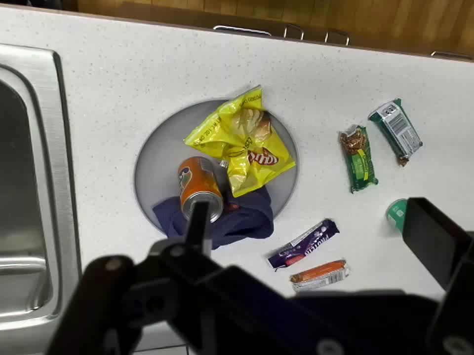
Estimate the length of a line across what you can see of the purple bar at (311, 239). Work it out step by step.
True span ≈ 14.7 cm
Opposite edges: (271, 265), (335, 225)
Span in pixels = √((335 - 271)² + (265 - 225)²) = 75 px
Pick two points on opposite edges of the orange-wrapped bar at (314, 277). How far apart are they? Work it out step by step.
True span ≈ 12.7 cm
Opposite edges: (291, 285), (347, 267)
Span in pixels = √((347 - 291)² + (285 - 267)²) = 59 px
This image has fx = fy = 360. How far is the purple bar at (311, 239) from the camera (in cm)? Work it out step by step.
Distance from the camera = focal length · true span / span in pixels = 360 · 14.7 / 75 = 70.6 cm
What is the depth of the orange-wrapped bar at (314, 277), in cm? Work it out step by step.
Distance from the camera = focal length · true span / span in pixels = 360 · 12.7 / 59 = 77.5 cm
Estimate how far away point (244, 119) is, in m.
0.517
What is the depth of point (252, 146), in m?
0.525
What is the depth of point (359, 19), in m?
1.393
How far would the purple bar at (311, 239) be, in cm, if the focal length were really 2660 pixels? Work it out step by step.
Distance from the camera = focal length · true span / span in pixels = 2660 · 14.7 / 75 = 521.4 cm
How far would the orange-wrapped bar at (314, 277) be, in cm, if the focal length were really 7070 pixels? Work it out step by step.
Distance from the camera = focal length · true span / span in pixels = 7070 · 12.7 / 59 = 1521.8 cm
